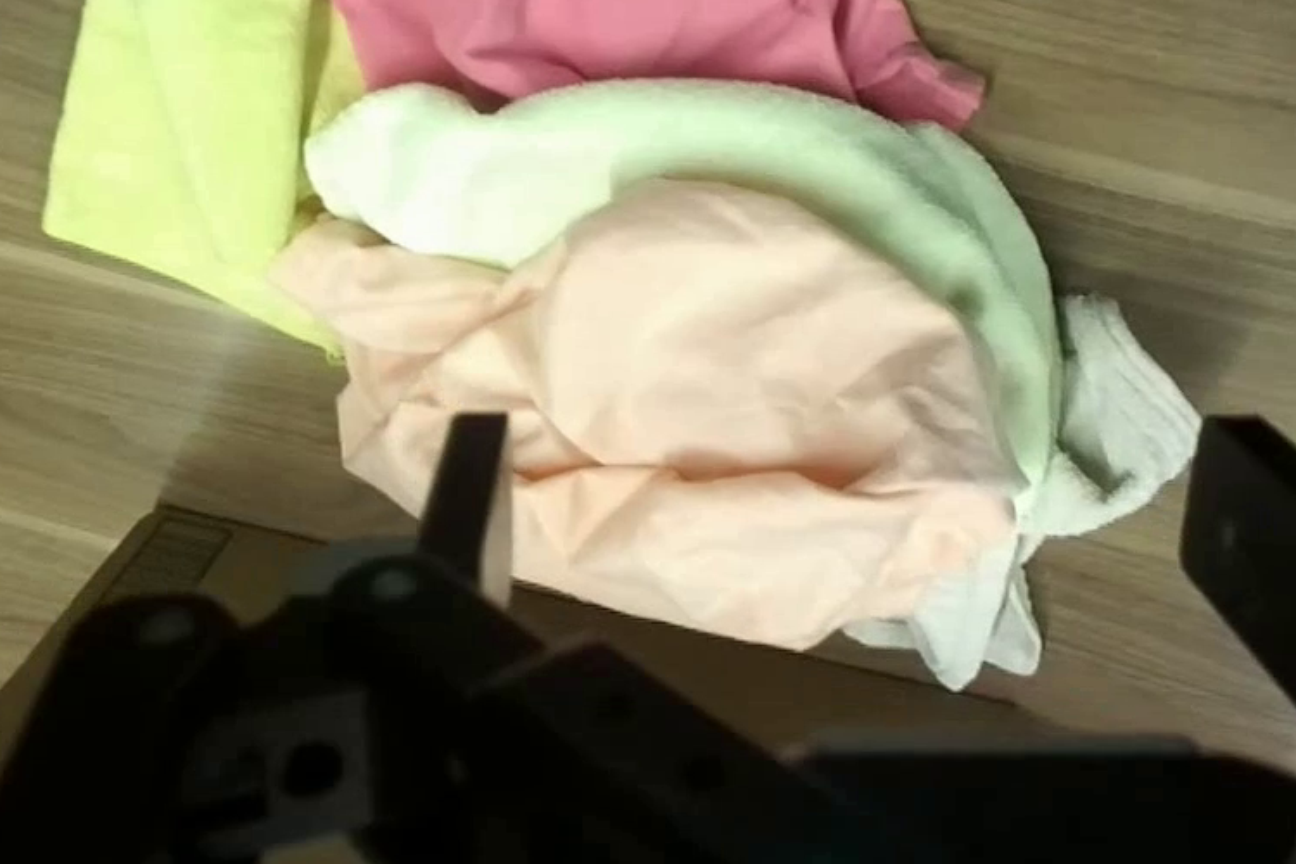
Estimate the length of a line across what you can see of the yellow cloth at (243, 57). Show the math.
Physical span ≈ 12.8 cm
Edge pixels: (78, 41), (359, 69)
Span in the image = √((359 - 78)² + (69 - 41)²) = 282 px
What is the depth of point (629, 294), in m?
0.465
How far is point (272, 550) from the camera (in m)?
0.657
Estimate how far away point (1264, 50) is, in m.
0.487
